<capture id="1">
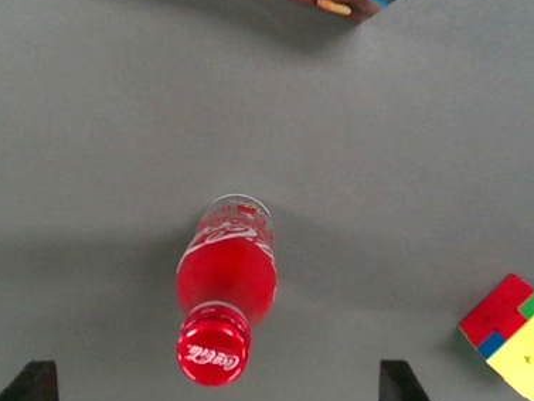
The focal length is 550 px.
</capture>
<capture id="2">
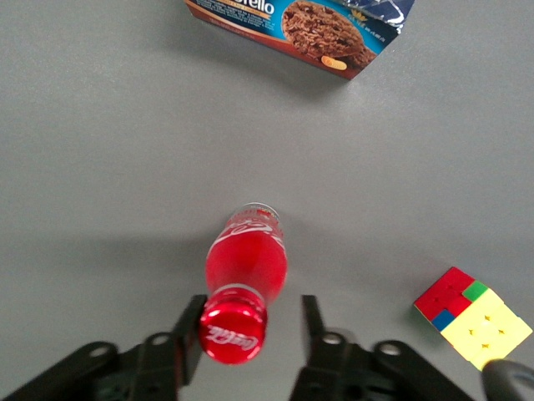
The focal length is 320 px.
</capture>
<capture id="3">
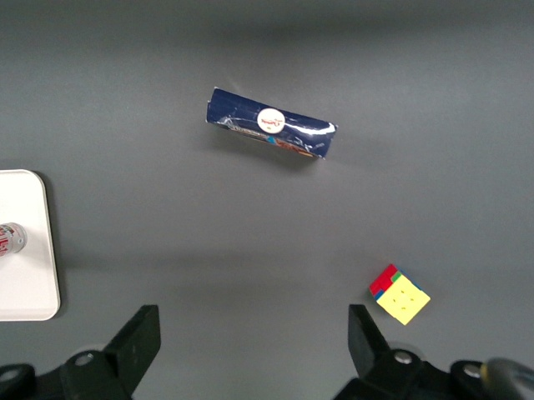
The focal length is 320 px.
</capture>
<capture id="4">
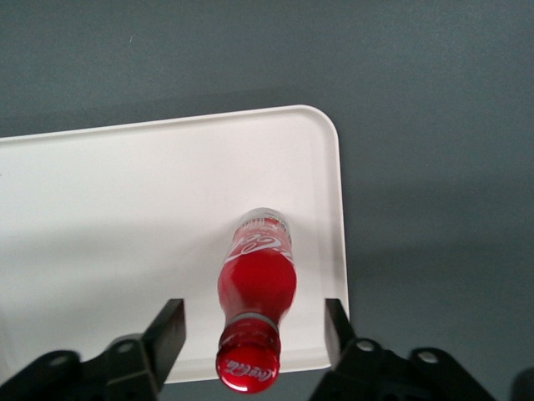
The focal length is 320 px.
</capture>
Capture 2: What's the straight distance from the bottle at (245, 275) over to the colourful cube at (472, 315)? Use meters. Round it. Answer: 0.22 meters
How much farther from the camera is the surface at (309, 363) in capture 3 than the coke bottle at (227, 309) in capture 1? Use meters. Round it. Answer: 0.33 meters
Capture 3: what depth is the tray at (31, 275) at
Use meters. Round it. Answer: 0.56 meters
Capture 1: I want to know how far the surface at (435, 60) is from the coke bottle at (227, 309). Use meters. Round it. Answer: 0.24 meters
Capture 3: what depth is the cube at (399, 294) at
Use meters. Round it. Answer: 0.46 meters
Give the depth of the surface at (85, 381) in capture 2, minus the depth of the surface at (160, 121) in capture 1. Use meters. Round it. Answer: -0.28 meters
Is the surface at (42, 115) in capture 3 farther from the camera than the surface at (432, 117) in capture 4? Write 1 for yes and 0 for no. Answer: 1
